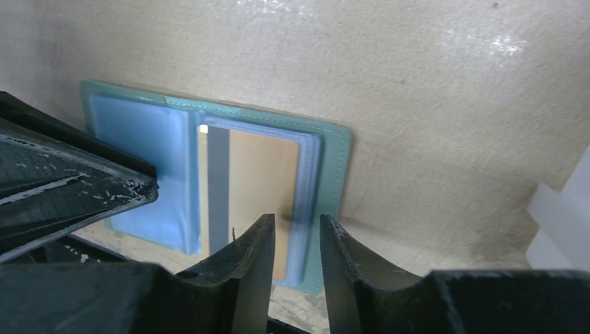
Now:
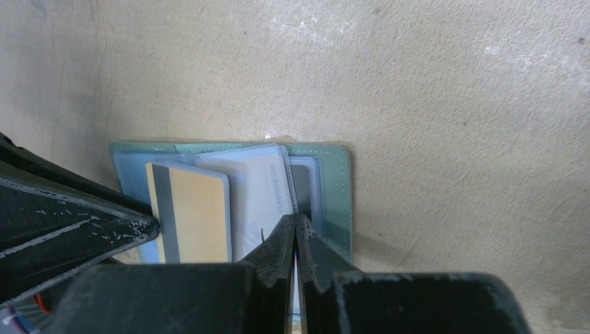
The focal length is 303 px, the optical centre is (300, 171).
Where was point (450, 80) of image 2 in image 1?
[389, 41]
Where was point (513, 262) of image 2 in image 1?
[445, 207]
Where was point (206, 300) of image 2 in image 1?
on the gripper
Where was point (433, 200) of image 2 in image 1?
[377, 154]
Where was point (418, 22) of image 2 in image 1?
out of view
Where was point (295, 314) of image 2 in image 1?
moved
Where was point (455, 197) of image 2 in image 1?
[396, 150]
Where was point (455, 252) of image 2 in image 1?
[397, 201]
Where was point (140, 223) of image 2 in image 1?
moved
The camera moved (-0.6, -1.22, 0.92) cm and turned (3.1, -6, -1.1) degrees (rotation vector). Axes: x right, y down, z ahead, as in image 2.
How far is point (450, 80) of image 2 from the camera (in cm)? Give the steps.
Match in image 1: (389, 41)
Lens distortion: small
Without the rotation = (389, 41) rotated by (-3.1, 6, 1.1) degrees = (425, 58)
Shift in x = 425 − 450 = -25 px
Pixels from centre = 425 − 300 = 125 px
Depth = (focal length × move right − pixels from centre × move ahead) ÷ shift = (303 × (-0.6) − 125 × 0.92) ÷ (-25) = (-181.8 − 115) ÷ (-25) = -296.8 ÷ (-25) = 11.9 cm
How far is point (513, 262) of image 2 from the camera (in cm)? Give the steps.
Match in image 1: (445, 207)
Lens distortion: small
Without the rotation = (445, 207) rotated by (-3.1, 6, 1.1) degrees = (487, 230)
Shift in y = 230 − 262 = -32 px
Pixels from centre = 230 − 171 = 59 px
Depth = (focal length × move down − pixels from centre × move ahead) ÷ shift = (303 × (-1.22) − 59 × 0.92) ÷ (-32) = (-369.66 − 54.28) ÷ (-32) = -423.94 ÷ (-32) = 13.2 cm
